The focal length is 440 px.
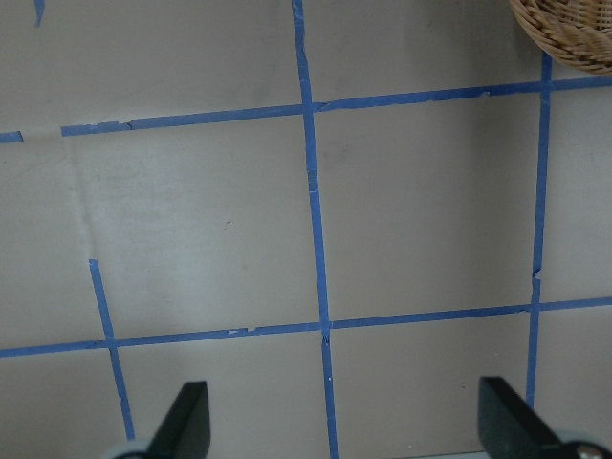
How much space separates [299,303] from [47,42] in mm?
362

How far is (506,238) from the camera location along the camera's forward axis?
477mm

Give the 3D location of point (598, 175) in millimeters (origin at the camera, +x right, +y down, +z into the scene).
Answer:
(302, -58, 460)

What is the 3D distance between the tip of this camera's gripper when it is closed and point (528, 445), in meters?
0.07

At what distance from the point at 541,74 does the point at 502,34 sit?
5.5 centimetres

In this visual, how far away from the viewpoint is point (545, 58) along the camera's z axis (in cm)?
42.7

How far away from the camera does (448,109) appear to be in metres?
0.44

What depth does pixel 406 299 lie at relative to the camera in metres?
0.49

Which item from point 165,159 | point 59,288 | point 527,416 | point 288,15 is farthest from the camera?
point 59,288

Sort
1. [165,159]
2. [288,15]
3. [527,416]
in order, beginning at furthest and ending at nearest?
[165,159] > [288,15] > [527,416]

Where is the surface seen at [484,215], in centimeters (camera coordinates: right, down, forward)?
(18.7, -1.6, 47.0)

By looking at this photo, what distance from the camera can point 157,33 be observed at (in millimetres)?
420

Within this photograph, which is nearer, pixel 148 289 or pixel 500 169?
pixel 500 169

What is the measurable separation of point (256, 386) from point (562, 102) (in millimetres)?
449

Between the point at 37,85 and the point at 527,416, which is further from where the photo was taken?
the point at 37,85

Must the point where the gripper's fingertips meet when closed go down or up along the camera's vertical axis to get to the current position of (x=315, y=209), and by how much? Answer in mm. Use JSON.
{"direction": "up", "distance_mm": 80}

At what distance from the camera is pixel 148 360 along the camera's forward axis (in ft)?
1.67

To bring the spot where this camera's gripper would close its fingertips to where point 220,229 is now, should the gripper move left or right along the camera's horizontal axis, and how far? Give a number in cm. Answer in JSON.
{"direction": "left", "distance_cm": 10.4}

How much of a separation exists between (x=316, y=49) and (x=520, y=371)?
429 millimetres

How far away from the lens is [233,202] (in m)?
0.46

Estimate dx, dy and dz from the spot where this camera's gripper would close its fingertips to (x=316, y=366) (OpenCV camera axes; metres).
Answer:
(-0.001, 0.100, 0.356)

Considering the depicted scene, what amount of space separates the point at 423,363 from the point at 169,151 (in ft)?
1.21

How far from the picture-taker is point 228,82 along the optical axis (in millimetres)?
432

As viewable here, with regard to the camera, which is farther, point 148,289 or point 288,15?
point 148,289

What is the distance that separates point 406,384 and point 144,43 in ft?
1.52

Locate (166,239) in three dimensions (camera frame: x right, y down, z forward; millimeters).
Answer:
(-149, 9, 472)

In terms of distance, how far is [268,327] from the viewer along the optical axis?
0.50 metres
